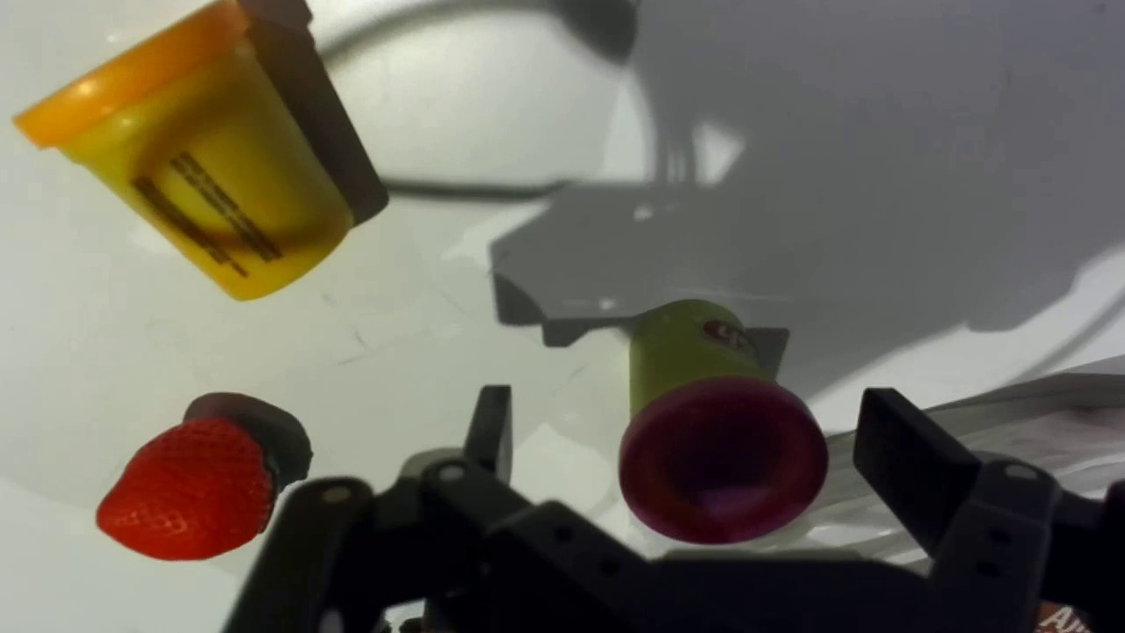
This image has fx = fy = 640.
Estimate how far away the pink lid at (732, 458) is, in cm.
16.0
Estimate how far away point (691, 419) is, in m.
0.157
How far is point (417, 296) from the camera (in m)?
0.197
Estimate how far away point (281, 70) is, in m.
0.161
